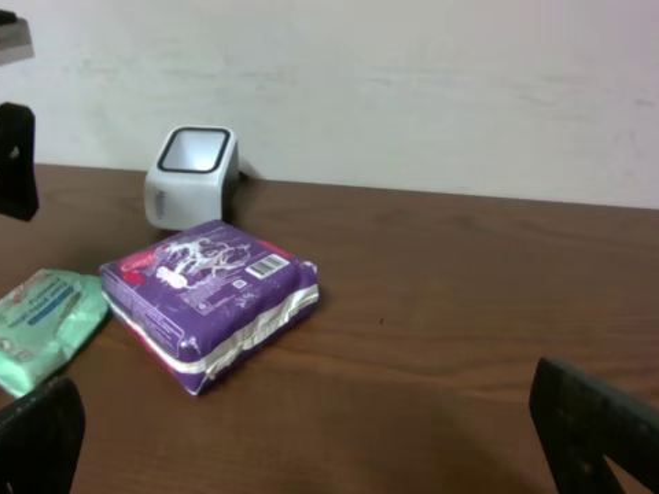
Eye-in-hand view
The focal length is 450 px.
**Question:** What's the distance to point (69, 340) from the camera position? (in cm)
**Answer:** Roughly 30.4 centimetres from the viewpoint.

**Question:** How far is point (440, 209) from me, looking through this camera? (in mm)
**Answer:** I'd say 563 millimetres.

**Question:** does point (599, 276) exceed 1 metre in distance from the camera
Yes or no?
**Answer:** No

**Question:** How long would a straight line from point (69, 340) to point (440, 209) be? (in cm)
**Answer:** 42.9 centimetres or so.

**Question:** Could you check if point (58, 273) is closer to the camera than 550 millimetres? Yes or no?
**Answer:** Yes

